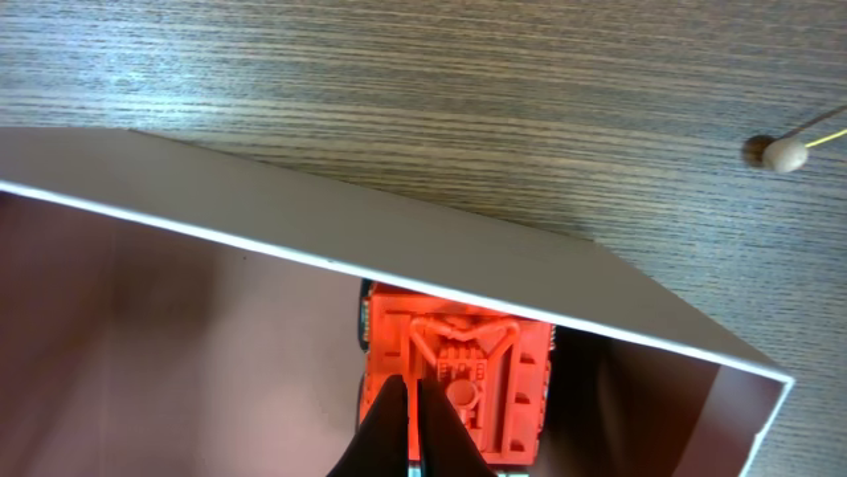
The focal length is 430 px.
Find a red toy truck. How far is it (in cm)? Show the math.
Position in the image: (442, 338)
Edge pixels: (365, 368), (546, 392)
Apparent size = sqrt((546 - 365)^2 + (392 - 368)^2) = 183 px
Physical size: about 4.7 cm
Depth = focal length * physical size / apparent size = 430 * 4.7 / 183 = 11.0 cm
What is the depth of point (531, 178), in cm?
16.3
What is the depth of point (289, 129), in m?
0.161
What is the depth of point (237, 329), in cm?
18.0
